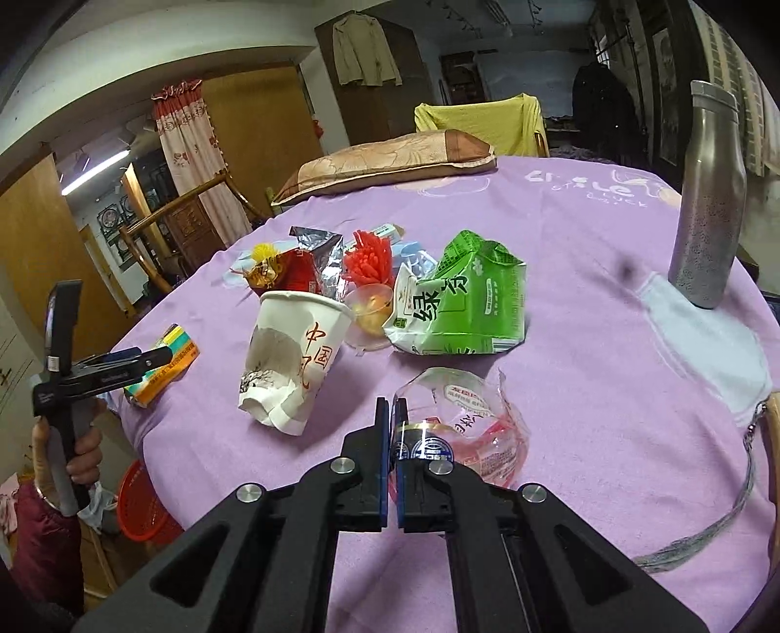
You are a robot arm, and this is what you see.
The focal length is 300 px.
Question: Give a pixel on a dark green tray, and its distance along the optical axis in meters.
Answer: I can't see the dark green tray here.

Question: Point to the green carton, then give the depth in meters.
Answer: (463, 302), 0.177m

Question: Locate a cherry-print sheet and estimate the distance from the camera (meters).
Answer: No cherry-print sheet in view, so I can't say.

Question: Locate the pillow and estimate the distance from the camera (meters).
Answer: (385, 161), 0.651m

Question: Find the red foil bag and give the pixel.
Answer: (298, 270)

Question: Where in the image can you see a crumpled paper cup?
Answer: (293, 356)

